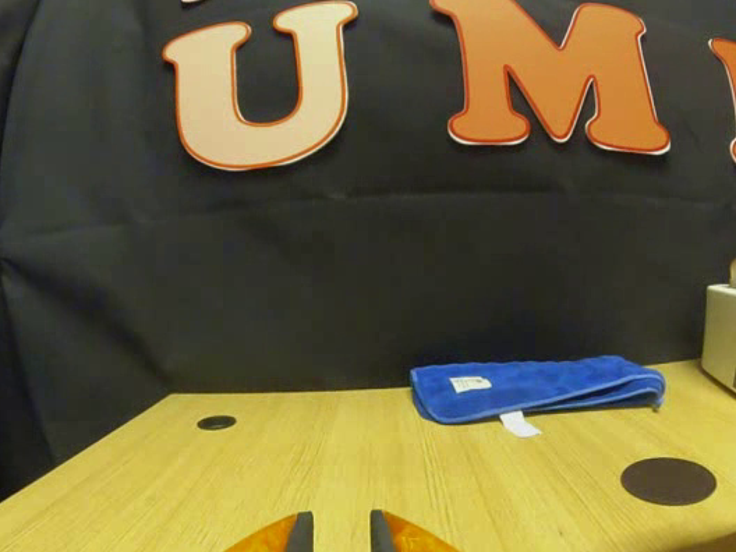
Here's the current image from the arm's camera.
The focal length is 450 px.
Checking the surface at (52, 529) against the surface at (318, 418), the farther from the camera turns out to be the surface at (318, 418).
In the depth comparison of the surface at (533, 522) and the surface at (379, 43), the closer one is the surface at (533, 522).
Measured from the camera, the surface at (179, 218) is 653 millimeters away.
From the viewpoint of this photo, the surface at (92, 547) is 236 millimeters away.
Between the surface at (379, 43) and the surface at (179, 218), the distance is 441 millimeters.
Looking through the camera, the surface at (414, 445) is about 481 millimeters away.
